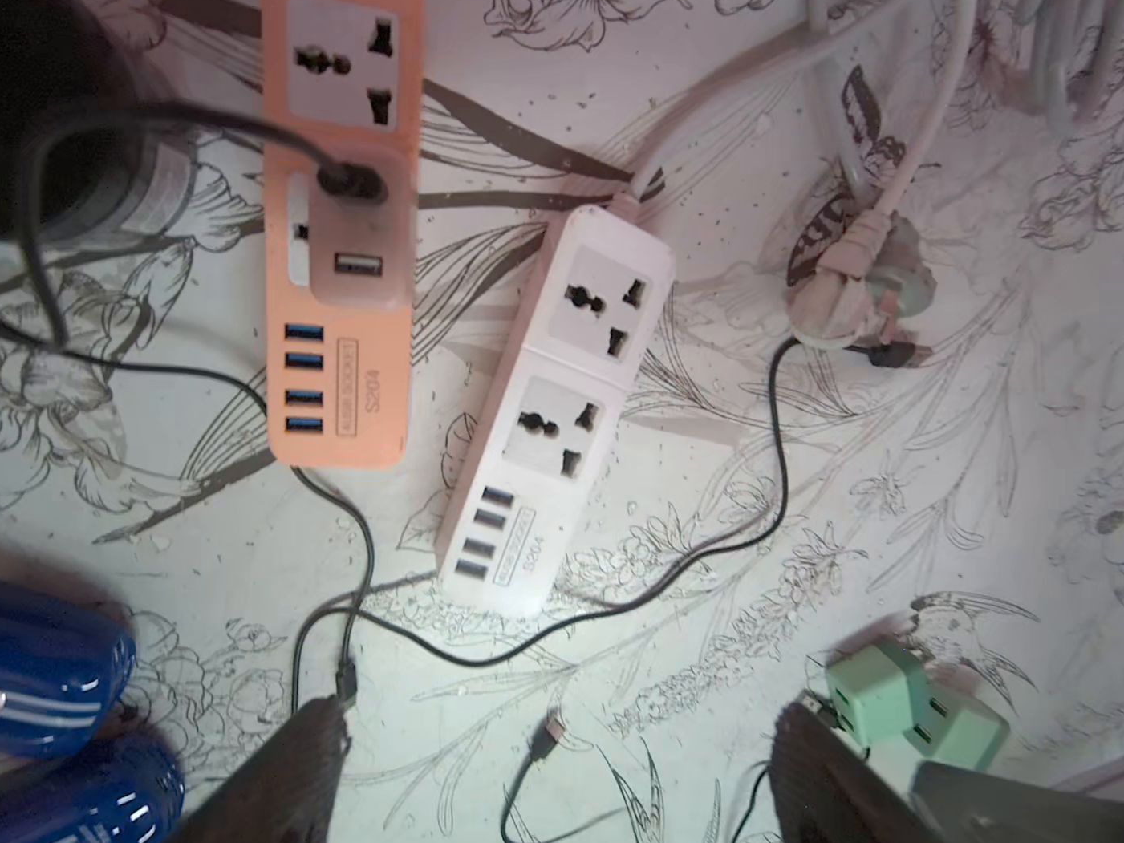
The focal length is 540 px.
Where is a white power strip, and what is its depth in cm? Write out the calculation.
Location: (594, 298)
Opposite edges: (479, 606), (624, 221)
Size in the image = √((624 - 479)² + (606 - 221)²) = 411 px
Real size ≈ 15.7 cm
Distance from the camera = focal length × real size / size in the image = 540 × 15.7 / 411 = 20.6 cm
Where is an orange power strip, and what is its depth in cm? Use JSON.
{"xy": [342, 4], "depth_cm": 17.0}
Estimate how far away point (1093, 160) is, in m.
0.28
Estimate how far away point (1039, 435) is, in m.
0.32
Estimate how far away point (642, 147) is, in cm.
23.0
